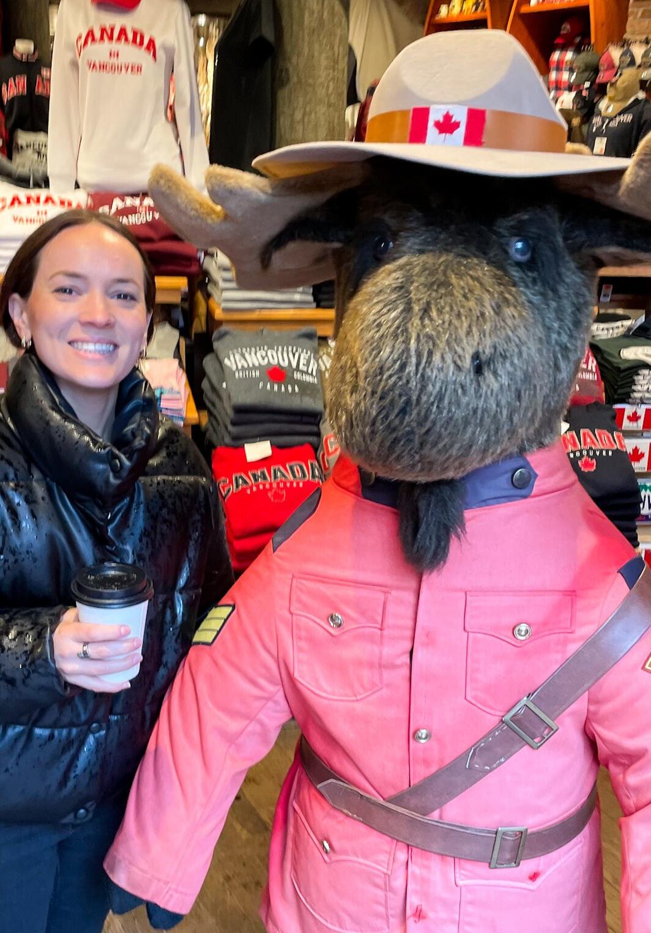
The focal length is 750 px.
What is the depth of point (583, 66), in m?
2.895
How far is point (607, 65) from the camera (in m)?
2.789
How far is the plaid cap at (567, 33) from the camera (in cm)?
326.4
